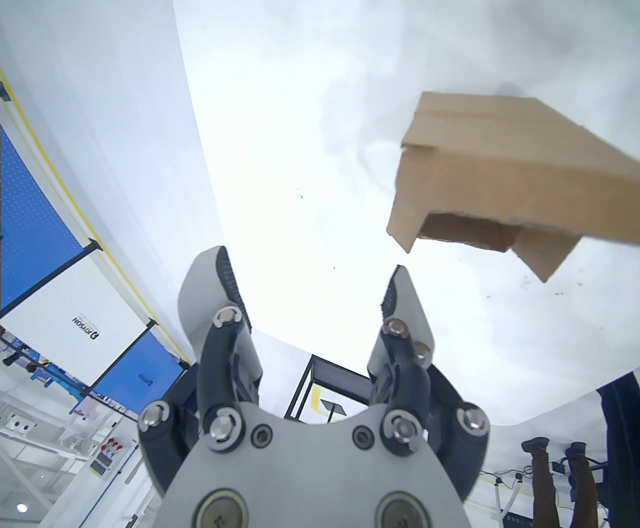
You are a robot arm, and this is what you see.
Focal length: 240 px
Checking: how far is the surface at (139,364) from my camera right now? (in m) Format: JSON Answer: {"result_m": 3.08}
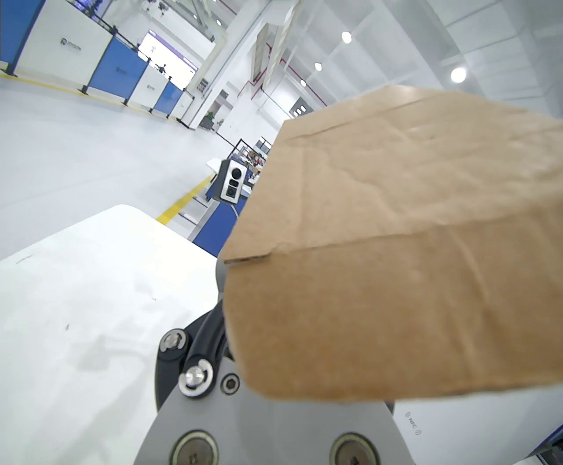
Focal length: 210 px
Checking: how far is the pale glossy floor at (65,131) from my camera right now? (in m) Format: JSON Answer: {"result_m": 2.12}
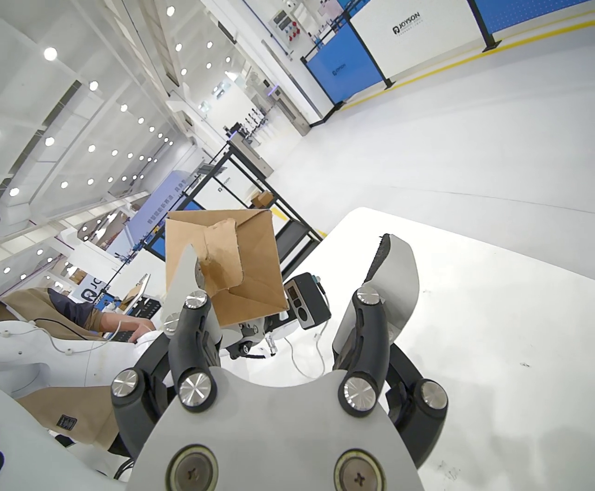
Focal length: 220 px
Checking: how far is the surface at (120,215) from my camera right now? (in m) Format: JSON Answer: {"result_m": 5.32}
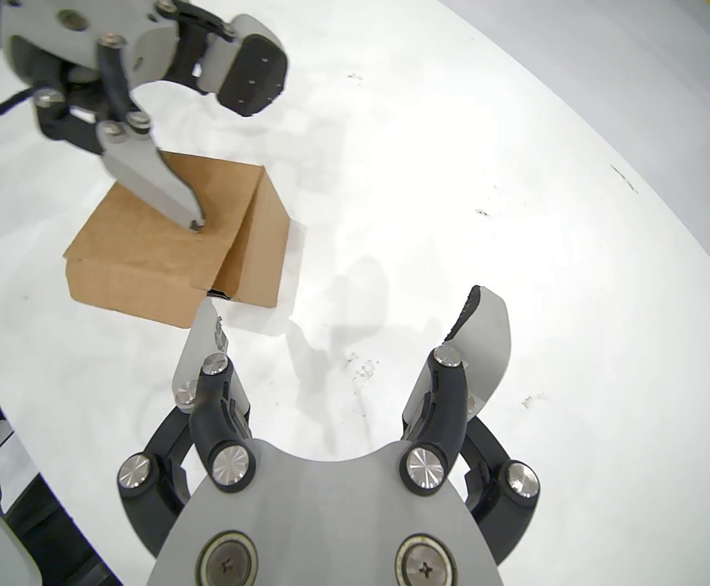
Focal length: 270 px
Checking: how far is the carton at (167,249) from my camera right now? (in m) Format: JSON Answer: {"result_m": 0.13}
